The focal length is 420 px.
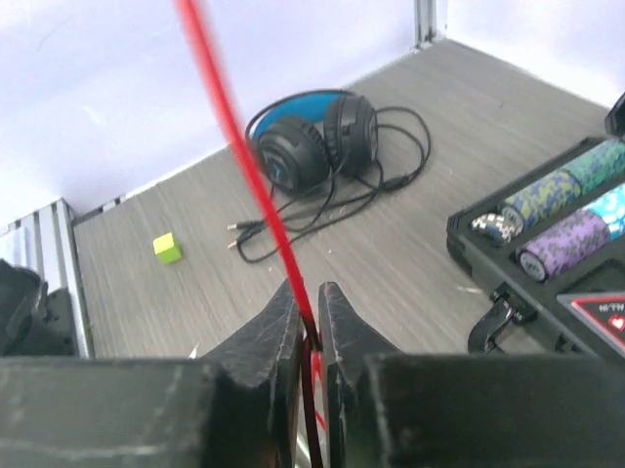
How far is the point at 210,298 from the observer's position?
490 mm

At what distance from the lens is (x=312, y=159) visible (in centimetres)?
50.6

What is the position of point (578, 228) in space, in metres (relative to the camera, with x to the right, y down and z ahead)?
(0.230, -0.005, 0.359)

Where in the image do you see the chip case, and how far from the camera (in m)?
[469, 256], 0.402 m

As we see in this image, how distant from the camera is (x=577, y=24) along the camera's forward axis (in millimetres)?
565

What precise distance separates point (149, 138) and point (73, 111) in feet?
0.383

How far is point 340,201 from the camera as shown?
548 mm

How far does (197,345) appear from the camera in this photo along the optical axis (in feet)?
1.482

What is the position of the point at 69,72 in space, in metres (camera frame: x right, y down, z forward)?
(-0.341, -0.227, 0.596)

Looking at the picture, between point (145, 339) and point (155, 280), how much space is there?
0.083 m

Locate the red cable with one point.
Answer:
(231, 127)

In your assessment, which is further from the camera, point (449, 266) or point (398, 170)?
point (398, 170)

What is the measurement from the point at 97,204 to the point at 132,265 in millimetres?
236

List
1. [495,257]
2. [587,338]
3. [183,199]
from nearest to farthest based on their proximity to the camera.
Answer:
[587,338] < [495,257] < [183,199]

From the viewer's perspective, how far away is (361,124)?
0.505m

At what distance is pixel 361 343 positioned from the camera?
0.288ft

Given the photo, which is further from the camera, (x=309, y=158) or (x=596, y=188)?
(x=309, y=158)

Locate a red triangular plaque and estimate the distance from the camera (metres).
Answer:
[610,318], 0.321 metres

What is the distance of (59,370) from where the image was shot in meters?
0.034

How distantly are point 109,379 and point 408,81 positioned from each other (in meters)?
0.734
